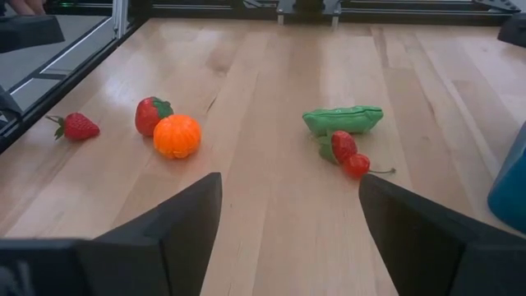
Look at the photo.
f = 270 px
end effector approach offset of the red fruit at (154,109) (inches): 8
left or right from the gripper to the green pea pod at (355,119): right
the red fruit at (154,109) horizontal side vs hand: left
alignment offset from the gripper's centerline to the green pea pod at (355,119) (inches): right: 4, down: 1
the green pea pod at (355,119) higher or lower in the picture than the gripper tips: higher
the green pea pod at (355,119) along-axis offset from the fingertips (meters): 0.20
